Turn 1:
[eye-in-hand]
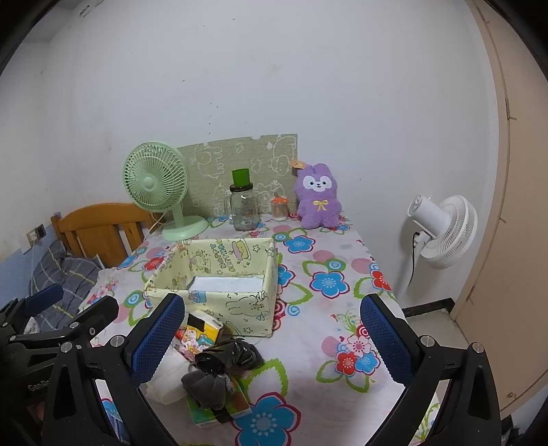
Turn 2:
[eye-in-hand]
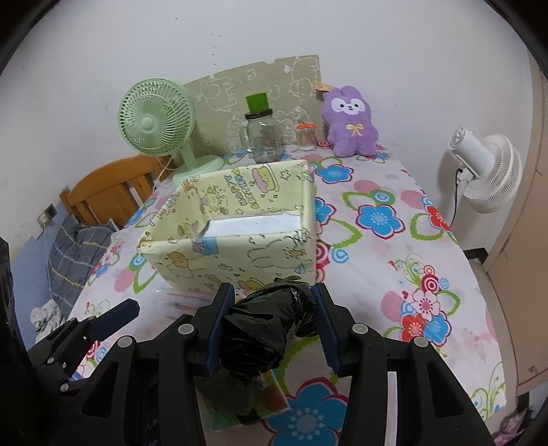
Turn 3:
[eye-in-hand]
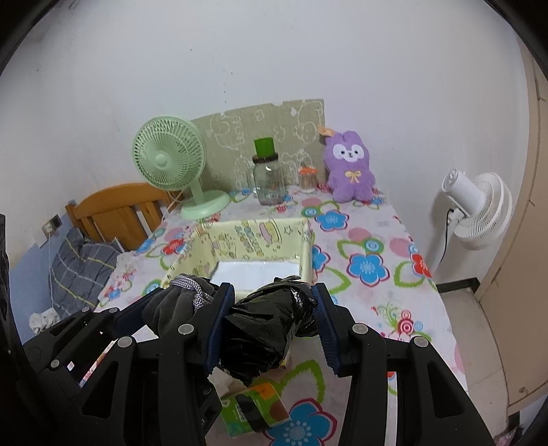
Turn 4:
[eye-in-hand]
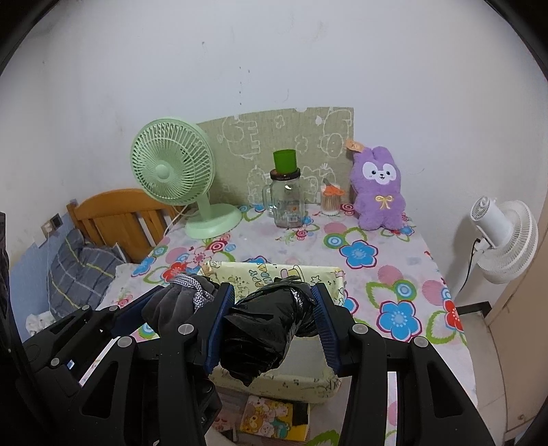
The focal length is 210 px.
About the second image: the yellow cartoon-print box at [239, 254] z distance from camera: 19.0 cm.
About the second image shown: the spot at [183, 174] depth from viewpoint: 57.2 cm.
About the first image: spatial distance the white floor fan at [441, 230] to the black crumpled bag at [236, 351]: 73.1 cm.
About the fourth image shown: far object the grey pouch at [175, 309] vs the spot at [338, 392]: The spot at [338, 392].
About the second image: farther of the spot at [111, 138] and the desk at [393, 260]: The spot at [111, 138].
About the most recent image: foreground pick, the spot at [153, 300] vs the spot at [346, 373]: The spot at [346, 373].
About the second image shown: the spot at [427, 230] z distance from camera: 26.2 cm.
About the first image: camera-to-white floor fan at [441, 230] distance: 55.7 cm.
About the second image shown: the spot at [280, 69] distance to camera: 46.9 cm.
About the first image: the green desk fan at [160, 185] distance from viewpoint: 51.6 cm.
